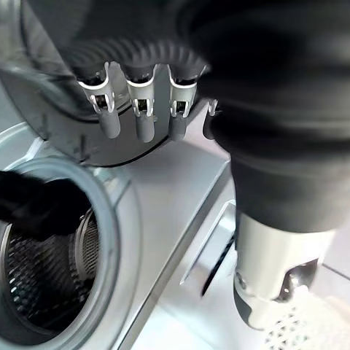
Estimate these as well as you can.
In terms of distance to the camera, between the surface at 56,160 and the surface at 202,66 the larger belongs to the surface at 56,160.
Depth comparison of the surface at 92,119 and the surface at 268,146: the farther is the surface at 92,119.
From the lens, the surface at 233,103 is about 0.062 m away.
